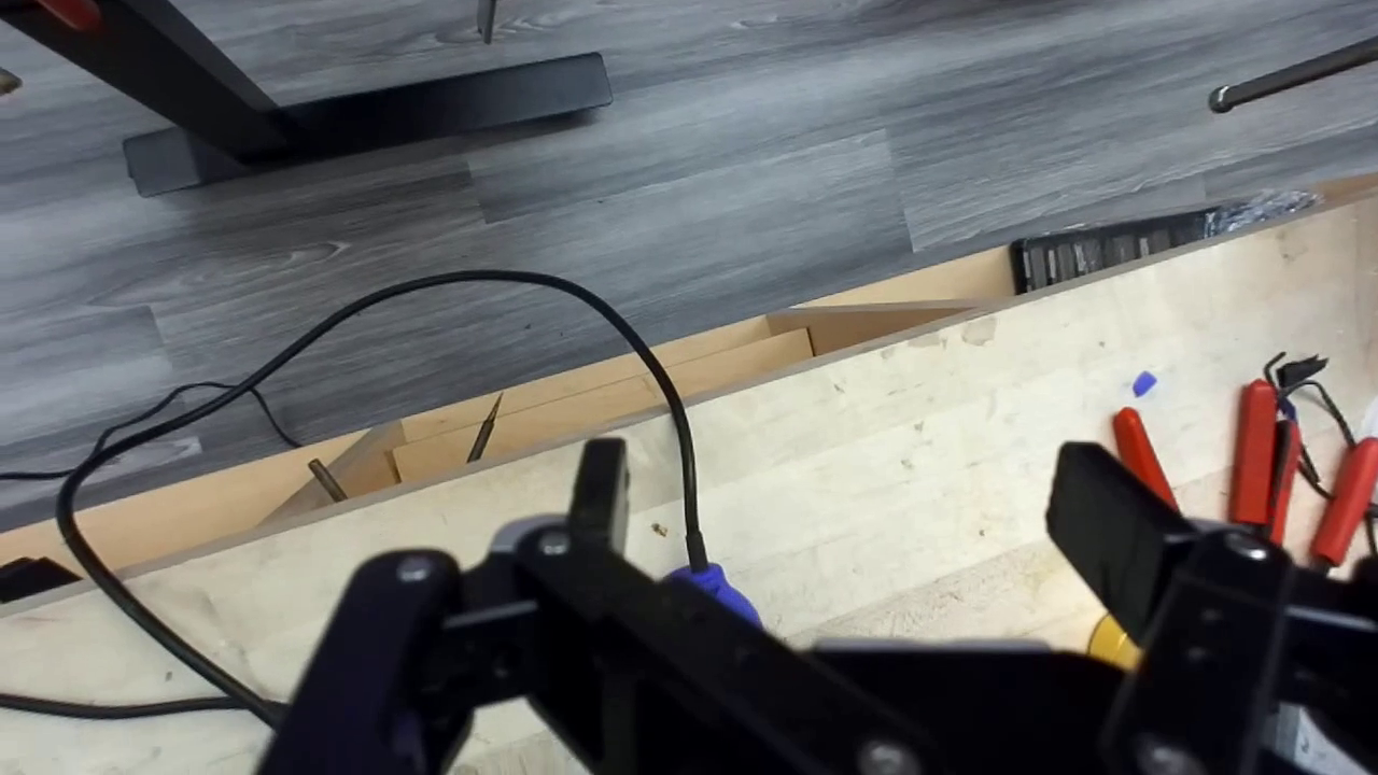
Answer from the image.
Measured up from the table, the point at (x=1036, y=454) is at 0.0 cm.
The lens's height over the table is 39.5 cm.
